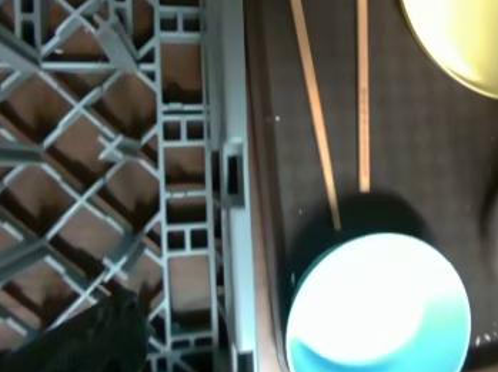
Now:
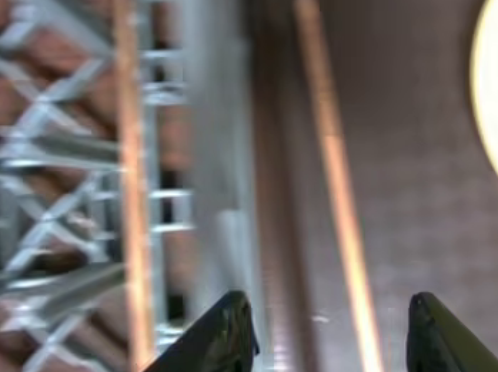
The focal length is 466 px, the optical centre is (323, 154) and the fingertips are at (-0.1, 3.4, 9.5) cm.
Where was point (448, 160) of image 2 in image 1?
[374, 16]
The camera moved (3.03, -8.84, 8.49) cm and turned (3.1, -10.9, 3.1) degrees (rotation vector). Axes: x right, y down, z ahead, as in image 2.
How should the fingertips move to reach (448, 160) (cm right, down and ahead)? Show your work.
Same point in image 1: (374, 16)
Lens distortion: small
With the camera's turn undone = (374, 16) rotated by (-3.1, 10.9, -3.1) degrees = (458, 33)
Disparity in y = 33 - 160 = -127 px
Pixels from centre = 33 - 154 = -121 px
Depth = (focal length * move down - pixels from centre * move ahead) / disparity = (466 * (-8.84) - (-121) * 8.49) / (-127) = (-4119.44 - (-1027.29)) / (-127) = -3092.15 / (-127) = 24.3 cm
Right of the camera = (x - centre x) * depth / focal length = (448 - 323) * 24.3 / 466 = 6.5 cm
Down from the camera = (y - centre y) * depth / focal length = (160 - 154) * 24.3 / 466 = 0.3 cm
From the fingertips = (right, down, depth) - fingertips = (6.5, 0.3, 24.3) - (-0.1, 3.4, 9.5) = (6.6, -3.1, 14.8) cm
Between the fingers? no
